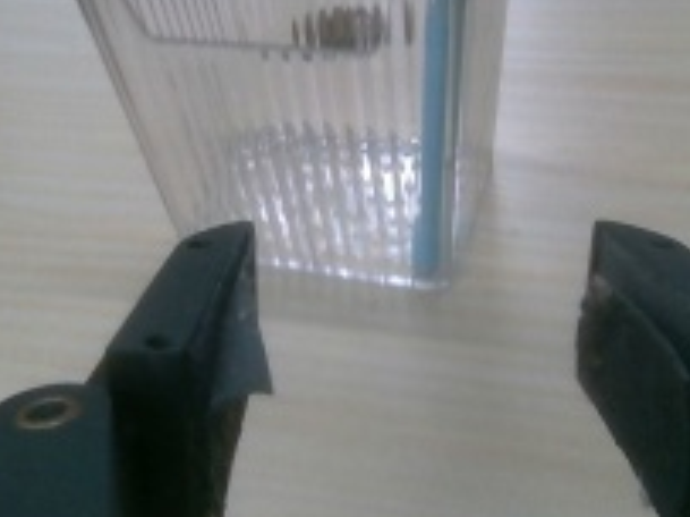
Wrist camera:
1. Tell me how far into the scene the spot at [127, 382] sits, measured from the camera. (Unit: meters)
0.073 meters
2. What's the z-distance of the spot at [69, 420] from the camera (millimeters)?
69 millimeters
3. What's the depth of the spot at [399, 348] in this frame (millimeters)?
224 millimeters
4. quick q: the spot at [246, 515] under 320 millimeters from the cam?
Yep
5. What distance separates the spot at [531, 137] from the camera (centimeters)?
29.5 centimeters
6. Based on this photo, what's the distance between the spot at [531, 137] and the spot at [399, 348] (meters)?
0.119 meters
